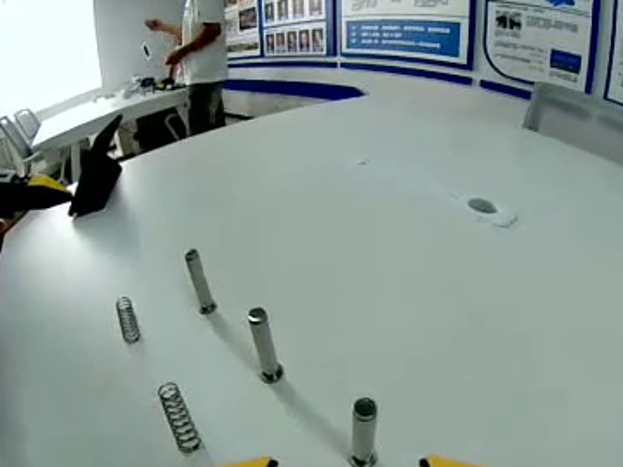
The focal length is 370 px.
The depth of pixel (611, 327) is 239 millimetres.
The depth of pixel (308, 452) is 186 millimetres.
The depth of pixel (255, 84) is 3967 millimetres.
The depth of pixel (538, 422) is 179 millimetres.
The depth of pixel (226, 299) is 315 millimetres.
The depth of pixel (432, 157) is 611 millimetres.
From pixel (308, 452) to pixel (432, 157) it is 545 millimetres.
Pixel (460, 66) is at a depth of 2030 millimetres.
